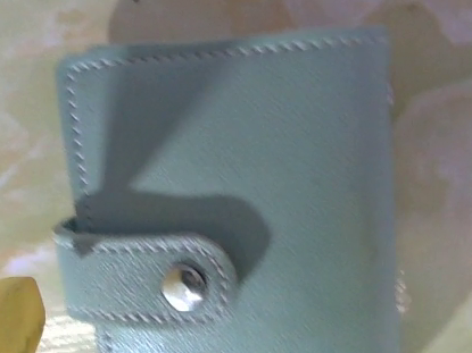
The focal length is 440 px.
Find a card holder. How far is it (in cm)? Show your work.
Pixel: (239, 190)
Opposite edges: (63, 222), (393, 210)
Apparent size = sqrt((393 - 63)^2 + (222 - 210)^2) = 330 px
Actual size: about 7.8 cm
Distance from the camera = focal length * actual size / apparent size = 440 * 7.8 / 330 = 10.4 cm
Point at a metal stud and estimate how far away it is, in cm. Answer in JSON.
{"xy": [184, 287], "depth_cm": 9.5}
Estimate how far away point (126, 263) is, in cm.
9.7
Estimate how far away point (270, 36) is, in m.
0.092
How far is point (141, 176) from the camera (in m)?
0.097
